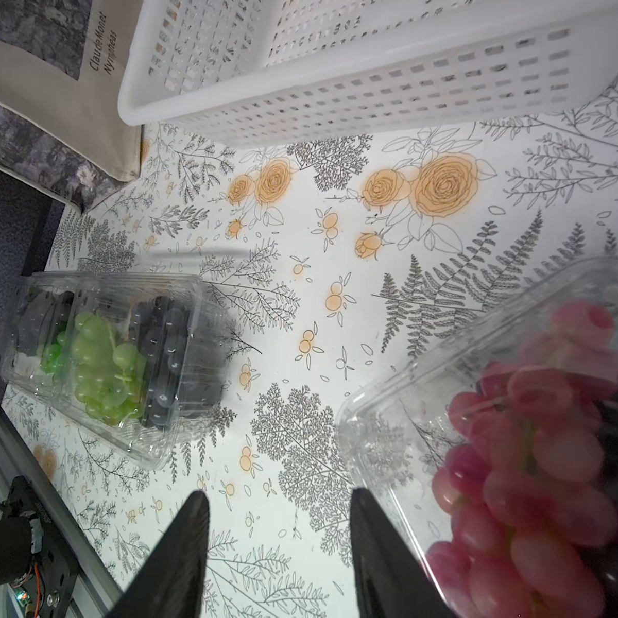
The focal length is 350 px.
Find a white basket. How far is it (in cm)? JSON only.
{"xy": [230, 58], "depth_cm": 32.9}
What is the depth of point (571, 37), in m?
0.131
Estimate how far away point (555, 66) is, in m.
0.150
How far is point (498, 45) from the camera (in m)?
0.141
